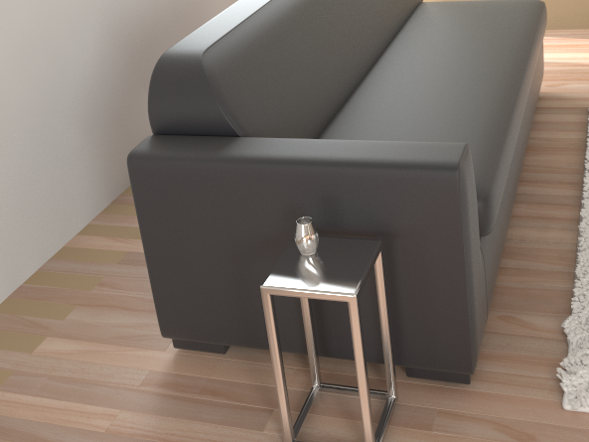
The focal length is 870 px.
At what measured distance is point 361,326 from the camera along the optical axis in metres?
2.02

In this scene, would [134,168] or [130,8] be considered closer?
[134,168]

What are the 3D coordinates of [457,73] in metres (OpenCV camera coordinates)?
(0.59, -0.53, 3.11)

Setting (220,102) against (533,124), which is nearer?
(220,102)

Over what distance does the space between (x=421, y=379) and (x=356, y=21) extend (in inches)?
56.9

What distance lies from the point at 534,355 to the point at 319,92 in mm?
1018

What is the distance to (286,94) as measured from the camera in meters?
2.64

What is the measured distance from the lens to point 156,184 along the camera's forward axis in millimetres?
2367

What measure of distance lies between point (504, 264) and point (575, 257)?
0.74ft

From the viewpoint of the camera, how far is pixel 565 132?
370 centimetres

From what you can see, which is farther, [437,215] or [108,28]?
[108,28]

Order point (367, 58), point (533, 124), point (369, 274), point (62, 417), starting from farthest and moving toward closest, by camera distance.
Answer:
1. point (533, 124)
2. point (367, 58)
3. point (62, 417)
4. point (369, 274)

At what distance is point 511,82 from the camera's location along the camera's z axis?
2987 millimetres

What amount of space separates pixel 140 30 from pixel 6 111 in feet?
3.11

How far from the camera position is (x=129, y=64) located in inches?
145

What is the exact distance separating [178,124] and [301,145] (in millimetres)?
390

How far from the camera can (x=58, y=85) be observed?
322cm

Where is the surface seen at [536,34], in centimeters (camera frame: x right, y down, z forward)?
(99, -75, 349)

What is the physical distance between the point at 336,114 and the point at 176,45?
618mm

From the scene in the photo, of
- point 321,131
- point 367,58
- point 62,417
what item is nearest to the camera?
point 62,417

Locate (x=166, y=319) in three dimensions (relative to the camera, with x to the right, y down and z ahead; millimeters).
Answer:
(-367, 276, 2591)

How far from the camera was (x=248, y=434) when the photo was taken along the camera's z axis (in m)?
2.34

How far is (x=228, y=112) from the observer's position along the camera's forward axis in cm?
238
